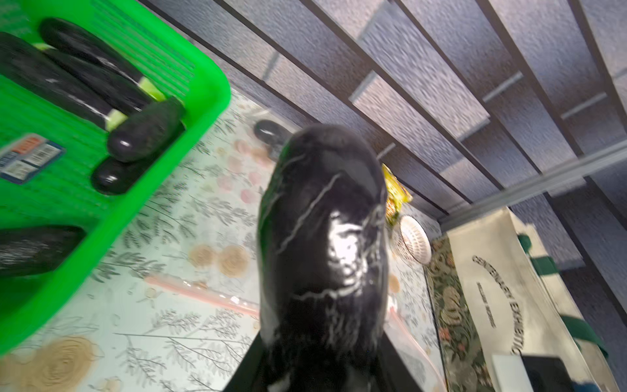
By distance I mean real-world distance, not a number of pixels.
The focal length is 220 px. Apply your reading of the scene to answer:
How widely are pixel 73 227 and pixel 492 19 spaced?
64.8 cm

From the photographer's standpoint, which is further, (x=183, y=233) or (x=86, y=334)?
(x=183, y=233)

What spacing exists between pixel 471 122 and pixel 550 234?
362mm

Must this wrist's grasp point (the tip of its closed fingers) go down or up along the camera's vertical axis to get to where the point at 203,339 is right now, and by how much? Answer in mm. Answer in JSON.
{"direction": "down", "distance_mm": 109}

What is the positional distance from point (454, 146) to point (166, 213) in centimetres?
65.3

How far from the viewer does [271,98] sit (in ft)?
1.701

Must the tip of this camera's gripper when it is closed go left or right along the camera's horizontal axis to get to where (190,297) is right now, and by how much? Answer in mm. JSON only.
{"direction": "left", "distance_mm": 153}

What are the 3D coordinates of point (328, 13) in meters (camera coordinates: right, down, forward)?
(0.020, -0.301, 0.391)

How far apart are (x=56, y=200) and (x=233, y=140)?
0.236 metres

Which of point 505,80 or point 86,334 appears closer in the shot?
point 86,334

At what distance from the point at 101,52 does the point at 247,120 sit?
217mm

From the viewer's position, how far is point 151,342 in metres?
0.231

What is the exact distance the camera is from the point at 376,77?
47.0 cm

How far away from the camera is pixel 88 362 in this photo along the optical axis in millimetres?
202

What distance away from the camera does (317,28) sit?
1.344 feet

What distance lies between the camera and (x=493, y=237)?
0.478 metres

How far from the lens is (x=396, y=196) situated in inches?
22.38

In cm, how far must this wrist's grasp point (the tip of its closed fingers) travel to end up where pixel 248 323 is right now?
24.3

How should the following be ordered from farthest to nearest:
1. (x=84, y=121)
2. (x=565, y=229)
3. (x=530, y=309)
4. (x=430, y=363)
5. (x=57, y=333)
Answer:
(x=565, y=229) > (x=430, y=363) > (x=530, y=309) > (x=84, y=121) > (x=57, y=333)

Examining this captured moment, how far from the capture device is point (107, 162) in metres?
0.243

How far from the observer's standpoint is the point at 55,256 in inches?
7.54

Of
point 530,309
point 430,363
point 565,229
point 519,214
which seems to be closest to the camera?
point 530,309

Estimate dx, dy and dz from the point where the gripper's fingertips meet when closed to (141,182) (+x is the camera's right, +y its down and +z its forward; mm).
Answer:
(-165, -61, 111)

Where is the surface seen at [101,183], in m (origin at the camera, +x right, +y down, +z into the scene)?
(-0.233, -0.012, 0.237)

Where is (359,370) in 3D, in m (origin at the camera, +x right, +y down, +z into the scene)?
(0.012, 0.046, 0.061)

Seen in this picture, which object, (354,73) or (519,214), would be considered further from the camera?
(519,214)

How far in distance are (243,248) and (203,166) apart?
13.8cm
